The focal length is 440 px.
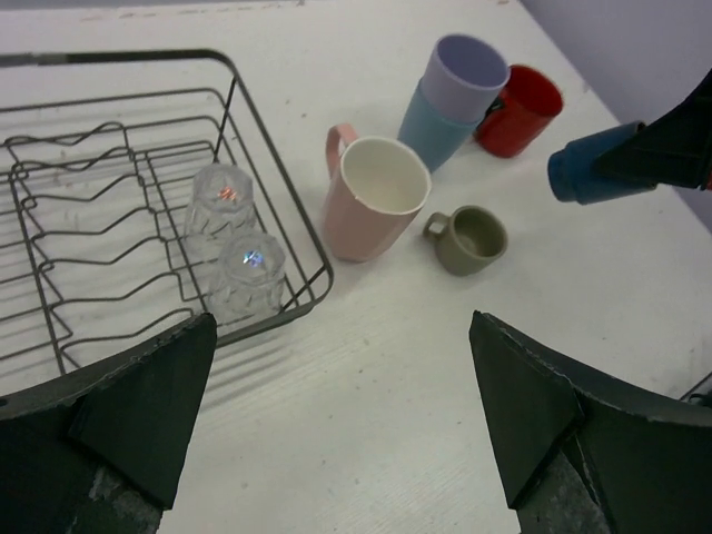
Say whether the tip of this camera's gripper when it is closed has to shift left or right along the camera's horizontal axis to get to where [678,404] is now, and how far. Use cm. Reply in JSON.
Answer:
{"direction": "right", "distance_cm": 6.2}

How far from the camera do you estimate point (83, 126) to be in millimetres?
432

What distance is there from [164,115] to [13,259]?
20.7cm

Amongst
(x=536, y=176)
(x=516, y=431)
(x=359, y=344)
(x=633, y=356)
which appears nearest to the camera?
(x=516, y=431)

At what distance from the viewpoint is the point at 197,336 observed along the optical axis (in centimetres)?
13.4

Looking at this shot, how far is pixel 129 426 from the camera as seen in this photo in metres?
0.095

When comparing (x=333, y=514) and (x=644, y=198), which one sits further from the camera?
(x=644, y=198)

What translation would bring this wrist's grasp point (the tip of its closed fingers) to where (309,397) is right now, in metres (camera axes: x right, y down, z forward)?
(-0.038, 0.086, 0.229)

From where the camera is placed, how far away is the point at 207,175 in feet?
1.119

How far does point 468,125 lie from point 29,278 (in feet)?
1.386

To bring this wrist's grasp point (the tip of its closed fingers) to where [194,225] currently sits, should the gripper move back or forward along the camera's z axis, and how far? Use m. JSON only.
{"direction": "forward", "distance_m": 0.197}

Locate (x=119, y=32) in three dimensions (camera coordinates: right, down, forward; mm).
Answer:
(-283, -276, 499)

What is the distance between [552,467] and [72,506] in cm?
9.0

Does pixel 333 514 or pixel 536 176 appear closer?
pixel 333 514

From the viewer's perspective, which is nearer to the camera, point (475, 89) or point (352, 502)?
point (352, 502)

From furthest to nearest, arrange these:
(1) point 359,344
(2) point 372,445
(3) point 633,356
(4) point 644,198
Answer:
(4) point 644,198
(3) point 633,356
(1) point 359,344
(2) point 372,445

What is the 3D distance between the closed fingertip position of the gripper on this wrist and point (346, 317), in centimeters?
27.5

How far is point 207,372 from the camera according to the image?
142mm

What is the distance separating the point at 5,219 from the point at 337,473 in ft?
1.174

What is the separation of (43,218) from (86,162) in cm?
6.9

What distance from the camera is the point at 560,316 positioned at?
1.646ft

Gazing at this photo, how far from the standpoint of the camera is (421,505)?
1.197ft

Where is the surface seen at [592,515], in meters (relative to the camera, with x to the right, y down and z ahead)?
(0.039, 0.042, 0.073)

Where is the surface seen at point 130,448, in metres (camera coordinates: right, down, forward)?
(-0.052, 0.040, 0.095)

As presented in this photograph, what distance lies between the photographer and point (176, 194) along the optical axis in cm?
42.8

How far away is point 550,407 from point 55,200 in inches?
17.69

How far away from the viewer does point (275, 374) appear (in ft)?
1.241
